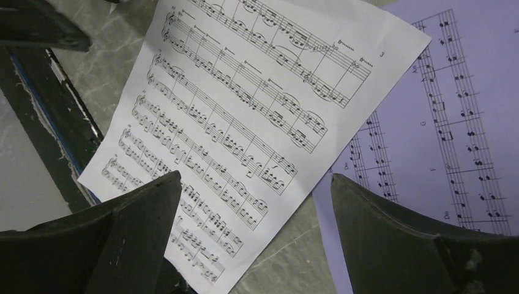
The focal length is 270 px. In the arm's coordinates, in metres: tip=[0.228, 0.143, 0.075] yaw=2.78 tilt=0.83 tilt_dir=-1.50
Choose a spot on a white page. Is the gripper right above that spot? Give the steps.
White page: at (237, 78)
Going straight down, the gripper lands at: (292, 159)
Gap right in the picture ≈ -0.049 m
Gap up in the picture ≈ 0.065 m
Picture right, in the arm's axes = (cos(yaw), sin(yaw)) = (cos(2.78), sin(2.78)) = (-0.935, 0.354)
Picture up, in the arm's axes = (-sin(yaw), cos(yaw)) = (-0.354, -0.935)
Move = gap right × picture right + gap up × picture up = -0.049 × (-0.935, 0.354) + 0.065 × (-0.354, -0.935) = (0.023, -0.078) m
Target = tip + move = (0.228, 0.143) + (0.023, -0.078) = (0.251, 0.065) m
Distance to move = √(0.023² + (-0.078)²) = 0.081 m
Lined up (within 0.02 m)? 0.081 ≥ 0.02, so no
